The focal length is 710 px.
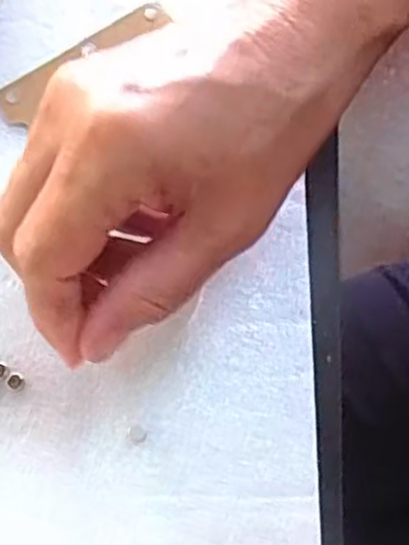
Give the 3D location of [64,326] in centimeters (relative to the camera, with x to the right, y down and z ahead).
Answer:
(-4.4, 1.7, 22.0)

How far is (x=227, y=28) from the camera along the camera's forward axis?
0.21 m

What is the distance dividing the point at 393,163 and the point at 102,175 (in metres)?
0.97

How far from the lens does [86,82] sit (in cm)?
20.8

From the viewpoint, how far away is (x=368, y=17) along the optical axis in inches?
8.53

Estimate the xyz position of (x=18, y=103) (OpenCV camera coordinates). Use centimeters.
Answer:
(-7.7, -6.8, 30.1)

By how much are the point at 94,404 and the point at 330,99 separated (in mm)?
133

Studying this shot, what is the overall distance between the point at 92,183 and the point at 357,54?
3.44 inches

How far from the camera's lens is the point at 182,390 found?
0.851ft

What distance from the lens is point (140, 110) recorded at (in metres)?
0.19

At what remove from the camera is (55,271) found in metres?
0.20

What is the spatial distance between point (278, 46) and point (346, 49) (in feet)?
0.07

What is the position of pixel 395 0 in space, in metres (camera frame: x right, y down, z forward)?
(0.056, -0.078, 0.221)

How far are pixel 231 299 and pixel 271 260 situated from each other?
21mm

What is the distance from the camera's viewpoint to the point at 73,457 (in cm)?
25.6

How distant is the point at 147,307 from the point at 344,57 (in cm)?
9.2

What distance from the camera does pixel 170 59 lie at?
20.8cm

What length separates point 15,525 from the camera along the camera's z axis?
0.25 m
